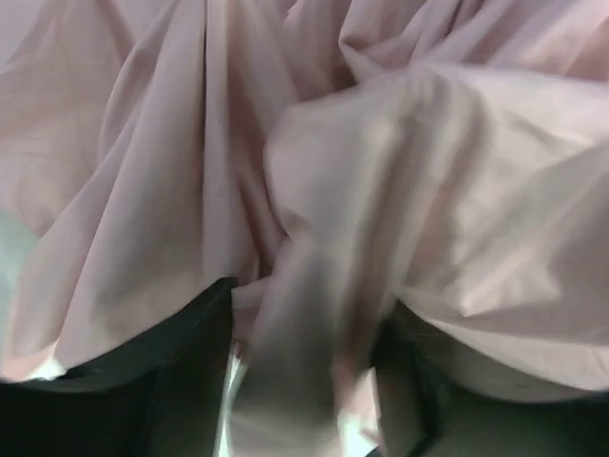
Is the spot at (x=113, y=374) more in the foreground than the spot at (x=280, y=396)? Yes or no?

yes

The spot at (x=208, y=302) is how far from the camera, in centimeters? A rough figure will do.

12 centimeters

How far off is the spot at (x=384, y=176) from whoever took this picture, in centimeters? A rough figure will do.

12 centimeters

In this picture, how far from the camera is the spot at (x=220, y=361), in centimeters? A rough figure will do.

12 centimeters

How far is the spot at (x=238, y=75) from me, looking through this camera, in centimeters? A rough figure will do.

15 centimeters

